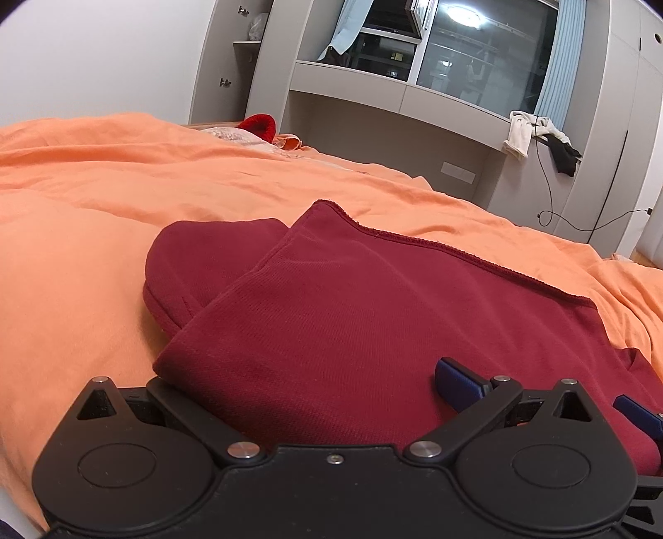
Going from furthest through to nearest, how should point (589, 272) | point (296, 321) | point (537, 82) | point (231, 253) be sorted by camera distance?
point (537, 82) → point (589, 272) → point (231, 253) → point (296, 321)

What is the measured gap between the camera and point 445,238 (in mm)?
419

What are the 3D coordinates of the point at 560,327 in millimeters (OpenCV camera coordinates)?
(236, 42, 269)

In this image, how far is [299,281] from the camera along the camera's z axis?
0.172 metres

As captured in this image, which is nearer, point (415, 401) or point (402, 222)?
point (415, 401)

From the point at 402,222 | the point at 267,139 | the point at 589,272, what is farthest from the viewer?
the point at 267,139

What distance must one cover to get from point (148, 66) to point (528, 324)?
1954mm

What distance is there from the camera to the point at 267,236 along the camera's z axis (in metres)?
0.208

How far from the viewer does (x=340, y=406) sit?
0.122 meters

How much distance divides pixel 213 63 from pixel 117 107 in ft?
2.528

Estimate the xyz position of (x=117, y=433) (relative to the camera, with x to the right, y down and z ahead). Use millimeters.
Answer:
(-56, 37, 57)

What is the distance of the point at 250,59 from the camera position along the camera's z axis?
1.819m

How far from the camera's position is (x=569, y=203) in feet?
4.849

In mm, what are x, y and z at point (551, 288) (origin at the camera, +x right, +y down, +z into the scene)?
(247, 0, 303)

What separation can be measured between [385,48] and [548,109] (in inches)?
54.16

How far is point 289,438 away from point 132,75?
1.868 m

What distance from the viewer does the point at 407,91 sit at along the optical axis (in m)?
1.490

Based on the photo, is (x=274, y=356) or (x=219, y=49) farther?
(x=219, y=49)

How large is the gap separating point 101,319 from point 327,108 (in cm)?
245.6

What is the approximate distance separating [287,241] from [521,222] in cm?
185.8

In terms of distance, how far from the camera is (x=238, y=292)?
13.7cm

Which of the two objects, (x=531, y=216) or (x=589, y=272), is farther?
(x=531, y=216)

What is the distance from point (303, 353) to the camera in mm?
136
